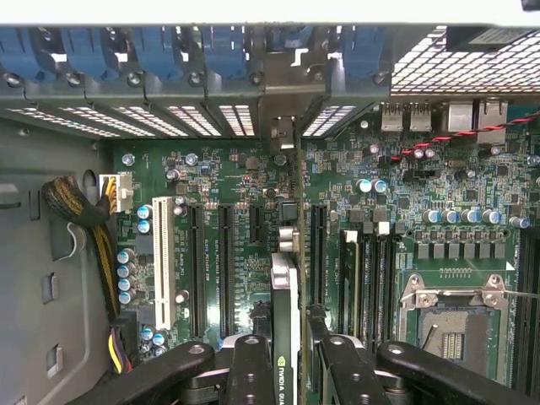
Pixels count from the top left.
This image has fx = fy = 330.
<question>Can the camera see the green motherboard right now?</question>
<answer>Yes</answer>
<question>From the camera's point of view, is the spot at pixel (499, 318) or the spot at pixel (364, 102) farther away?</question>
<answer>The spot at pixel (499, 318)</answer>
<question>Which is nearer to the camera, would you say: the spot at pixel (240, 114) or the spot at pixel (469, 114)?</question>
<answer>The spot at pixel (240, 114)</answer>
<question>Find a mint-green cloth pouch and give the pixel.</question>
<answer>I can't see the mint-green cloth pouch here.</answer>
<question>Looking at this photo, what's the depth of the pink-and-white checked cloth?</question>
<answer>I can't spot any pink-and-white checked cloth.</answer>
